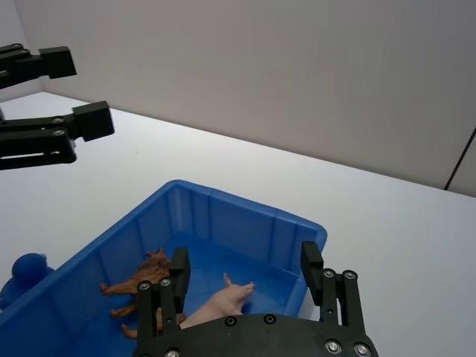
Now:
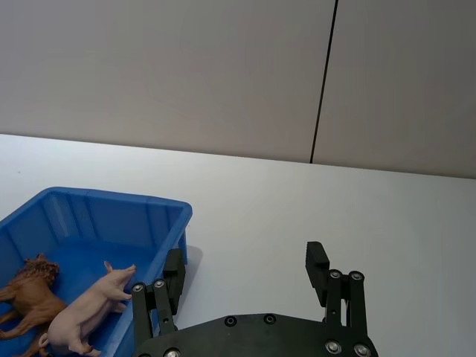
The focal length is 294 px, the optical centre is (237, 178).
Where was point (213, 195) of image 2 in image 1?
[331, 212]
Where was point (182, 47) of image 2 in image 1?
[319, 41]
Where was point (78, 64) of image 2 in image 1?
[204, 50]
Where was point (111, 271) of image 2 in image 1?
[229, 285]
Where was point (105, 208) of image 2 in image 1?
[227, 212]
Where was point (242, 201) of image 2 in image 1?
[365, 225]
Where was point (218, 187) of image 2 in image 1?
[336, 203]
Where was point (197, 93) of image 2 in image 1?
[325, 92]
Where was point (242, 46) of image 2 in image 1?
[395, 43]
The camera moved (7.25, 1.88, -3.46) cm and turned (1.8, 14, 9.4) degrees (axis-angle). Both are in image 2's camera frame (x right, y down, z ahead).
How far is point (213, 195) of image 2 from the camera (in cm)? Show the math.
Same point in image 1: (331, 212)
Lens distortion: small
With the camera's turn undone = (331, 212) rotated by (-1.8, -14, -9.4) degrees = (261, 210)
Disparity in x = 261 - 213 = 48 px
Pixels from centre = 261 - 237 = 24 px
Depth = (focal length * move right - pixels from centre * move ahead) / disparity = (294 * 7.25 - 24 * (-3.46)) / 48 = (2131.5 - (-83.04)) / 48 = 2214.54 / 48 = 46.1 cm
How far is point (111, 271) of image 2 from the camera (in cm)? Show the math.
Same point in image 1: (229, 285)
Lens distortion: small
With the camera's turn undone = (229, 285) rotated by (-1.8, -14, -9.4) degrees = (174, 305)
Disparity in x = 174 - 111 = 63 px
Pixels from centre = 174 - 237 = -63 px
Depth = (focal length * move right - pixels from centre * move ahead) / disparity = (294 * 7.25 - (-63) * (-3.46)) / 63 = (2131.5 - 217.98) / 63 = 1913.52 / 63 = 30.4 cm
